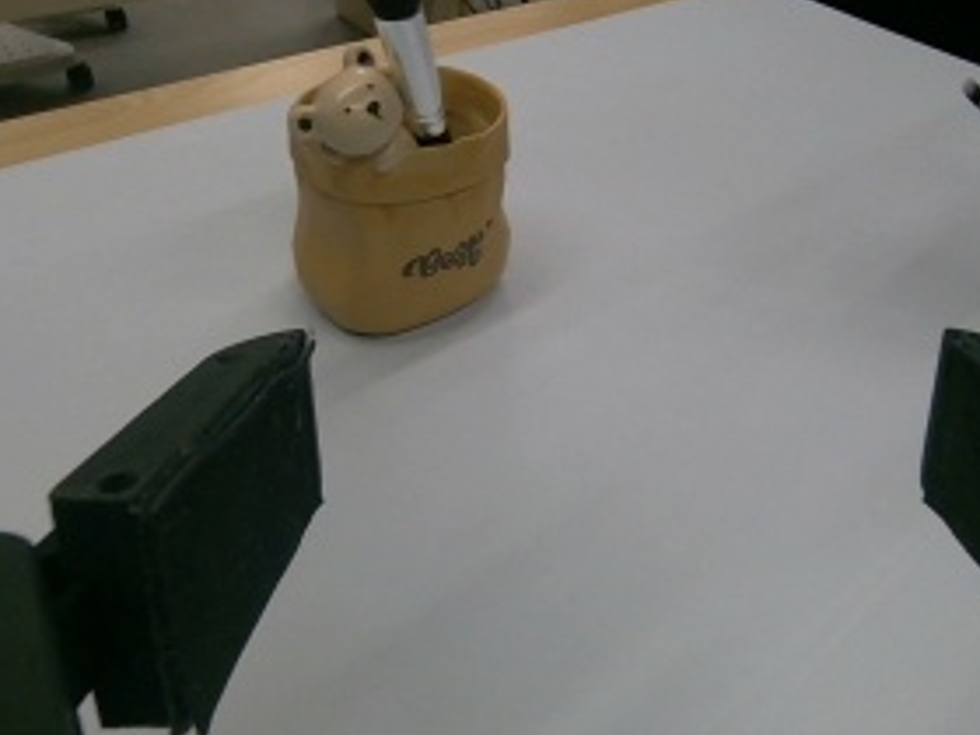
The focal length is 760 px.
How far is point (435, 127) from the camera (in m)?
0.251
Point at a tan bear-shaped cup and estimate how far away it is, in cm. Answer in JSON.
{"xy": [400, 243], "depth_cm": 26.5}
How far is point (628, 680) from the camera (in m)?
0.202
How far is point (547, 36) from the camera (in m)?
0.530
